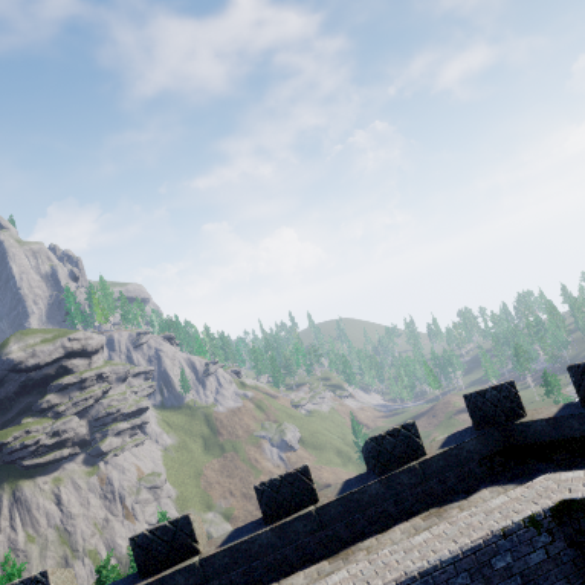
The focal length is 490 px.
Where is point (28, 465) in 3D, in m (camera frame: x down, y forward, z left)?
(26.97, 83.23, 41.06)

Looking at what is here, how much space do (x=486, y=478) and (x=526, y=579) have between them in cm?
455

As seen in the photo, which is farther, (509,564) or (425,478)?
(425,478)

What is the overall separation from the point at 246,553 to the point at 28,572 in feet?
264

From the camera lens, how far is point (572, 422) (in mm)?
11303

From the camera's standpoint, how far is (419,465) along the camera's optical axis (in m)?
12.0

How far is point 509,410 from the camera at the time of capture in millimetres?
12353

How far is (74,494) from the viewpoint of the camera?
279 ft

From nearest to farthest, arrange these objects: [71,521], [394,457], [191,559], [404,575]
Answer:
[404,575]
[191,559]
[394,457]
[71,521]

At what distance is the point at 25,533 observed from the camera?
3111 inches

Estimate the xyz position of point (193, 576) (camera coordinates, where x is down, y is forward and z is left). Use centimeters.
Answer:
(605, 1116, 203)

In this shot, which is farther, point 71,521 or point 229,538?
point 71,521

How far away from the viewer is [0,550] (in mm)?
76645

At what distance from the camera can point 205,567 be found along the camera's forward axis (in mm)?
11211

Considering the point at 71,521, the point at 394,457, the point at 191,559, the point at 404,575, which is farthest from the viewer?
the point at 71,521

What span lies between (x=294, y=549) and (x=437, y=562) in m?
4.64

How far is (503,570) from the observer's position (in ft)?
25.4

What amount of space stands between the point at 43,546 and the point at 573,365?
87.2 meters

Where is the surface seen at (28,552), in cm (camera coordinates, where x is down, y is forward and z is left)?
(3736, 7729, 3764)

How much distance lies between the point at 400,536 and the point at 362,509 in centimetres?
107

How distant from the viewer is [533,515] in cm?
789

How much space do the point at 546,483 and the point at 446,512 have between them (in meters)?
3.28

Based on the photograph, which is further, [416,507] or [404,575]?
[416,507]
